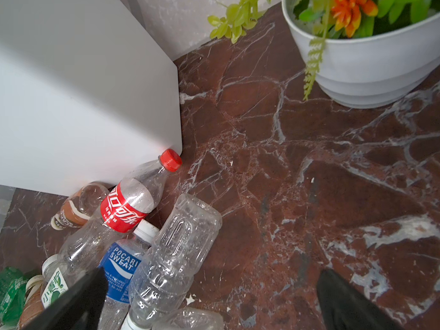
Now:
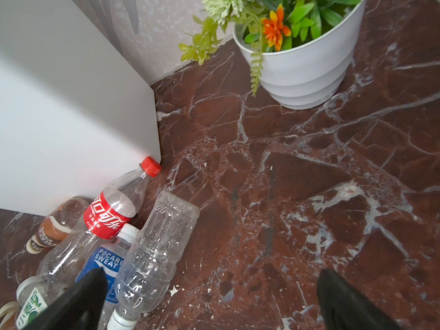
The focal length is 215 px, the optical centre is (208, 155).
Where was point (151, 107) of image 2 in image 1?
[173, 86]
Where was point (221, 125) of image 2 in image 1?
[253, 118]
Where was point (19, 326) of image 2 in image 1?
[43, 302]
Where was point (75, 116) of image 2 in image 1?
[86, 107]
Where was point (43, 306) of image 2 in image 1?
[65, 288]
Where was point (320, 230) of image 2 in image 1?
[371, 270]
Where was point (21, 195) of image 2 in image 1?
[40, 179]
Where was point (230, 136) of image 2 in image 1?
[263, 133]
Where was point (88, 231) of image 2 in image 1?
[104, 224]
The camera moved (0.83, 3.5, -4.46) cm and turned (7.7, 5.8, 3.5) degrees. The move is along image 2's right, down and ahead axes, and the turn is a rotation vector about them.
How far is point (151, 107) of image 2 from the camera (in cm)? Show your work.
In image 1: (173, 86)
Lens distortion: small, but non-square pixels can throw off triangulation
Depth ~ 43.3 cm
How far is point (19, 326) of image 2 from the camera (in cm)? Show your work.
In image 1: (43, 302)
Lens distortion: small, but non-square pixels can throw off triangulation
Depth ~ 32.6 cm
